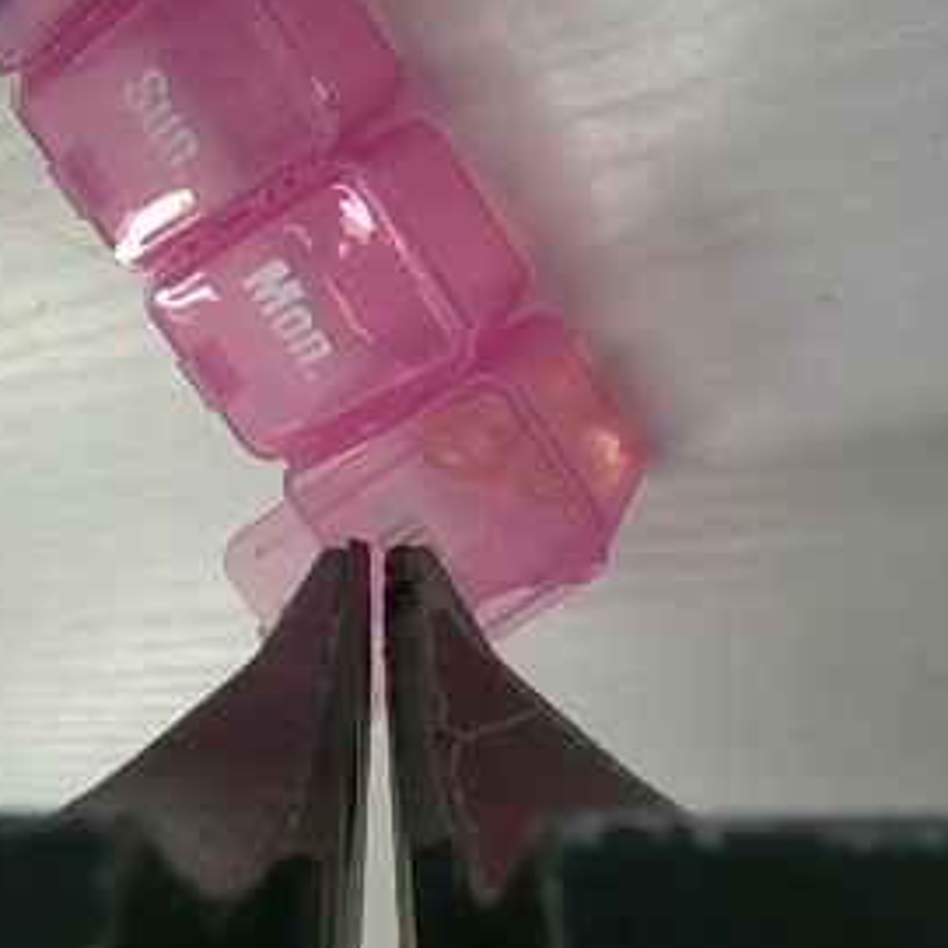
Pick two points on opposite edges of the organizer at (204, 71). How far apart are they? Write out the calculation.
Real size ≈ 4.3 cm
Opposite edges: (81, 216), (389, 42)
Size in the image = √((389 - 81)² + (216 - 42)²) = 354 px
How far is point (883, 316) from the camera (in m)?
0.154
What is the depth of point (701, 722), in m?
0.193
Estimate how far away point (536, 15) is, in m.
0.155
